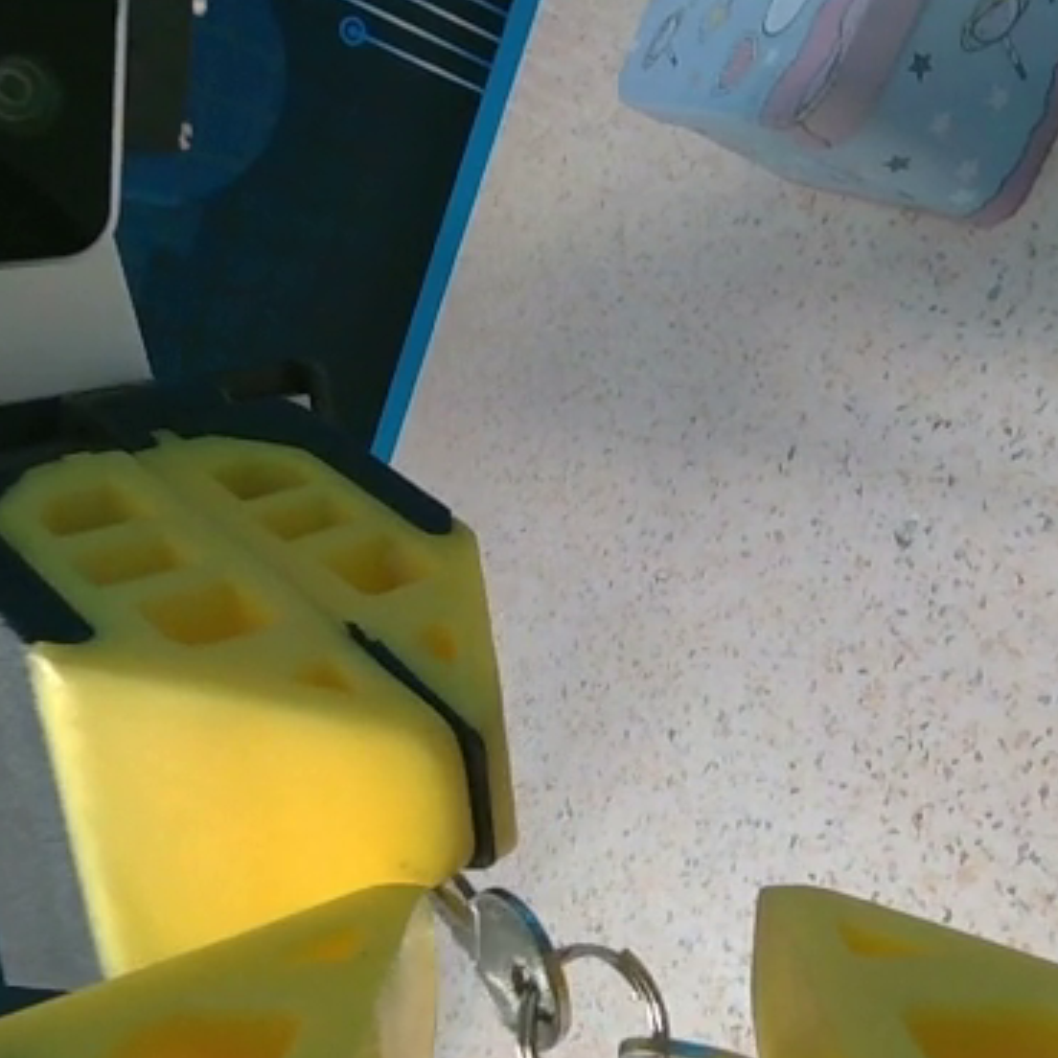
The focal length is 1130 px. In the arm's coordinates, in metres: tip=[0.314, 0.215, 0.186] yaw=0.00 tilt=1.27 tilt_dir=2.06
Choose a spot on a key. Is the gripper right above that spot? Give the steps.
Key: pixel (493, 935)
Going straight down, the gripper lands: right of the picture
Error right in the picture ≈ -0.012 m
Error up in the picture ≈ 0.002 m
Picture right, in the arm's axes = (cos(yaw), sin(yaw)) = (cos(0.00), sin(0.00)) = (1.000, 0.000)
Picture up, in the arm's axes = (-sin(yaw), cos(yaw)) = (0.000, 1.000)
Move = error right × picture right + error up × picture up = -0.012 × (1.000, 0.000) + 0.002 × (0.000, 1.000) = (-0.012, 0.002) m
Goal = tip + move = (0.314, 0.215) + (-0.012, 0.002) = (0.302, 0.217) m
Length of the move = √((-0.012)² + 0.002²) = 0.012 m
Lined up (within 0.02 m)? 0.012 < 0.02, so yes
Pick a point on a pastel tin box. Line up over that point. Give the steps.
Pastel tin box: pixel (861, 21)
Going straight down, the gripper lands: right of the picture
Error right in the picture ≈ -0.024 m
Error up in the picture ≈ 0.227 m
Picture right, in the arm's axes = (cos(yaw), sin(yaw)) = (cos(0.00), sin(0.00)) = (1.000, 0.000)
Picture up, in the arm's axes = (-sin(yaw), cos(yaw)) = (0.000, 1.000)
Move = error right × picture right + error up × picture up = -0.024 × (1.000, 0.000) + 0.227 × (0.000, 1.000) = (-0.024, 0.227) m
Goal = tip + move = (0.314, 0.215) + (-0.024, 0.227) = (0.290, 0.442) m
Length of the move = √((-0.024)² + 0.227²) = 0.228 m
Lined up before the move (within 0.02 m)? 0.228 ≥ 0.02, so no
